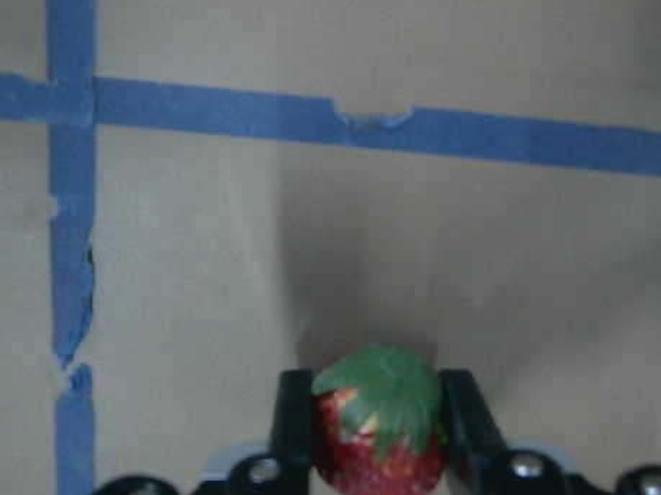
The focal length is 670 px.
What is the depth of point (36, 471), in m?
0.166
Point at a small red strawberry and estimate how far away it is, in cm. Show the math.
Position in the image: (378, 396)
Edges: (322, 430), (440, 425)
Apparent span = sqrt((440 - 322)^2 + (430 - 425)^2) = 118 px
True span ≈ 2.4 cm
Distance from the camera = focal length * true span / apparent span = 670 * 2.4 / 118 = 13.6 cm
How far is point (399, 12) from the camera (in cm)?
13.4
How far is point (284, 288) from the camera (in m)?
0.151
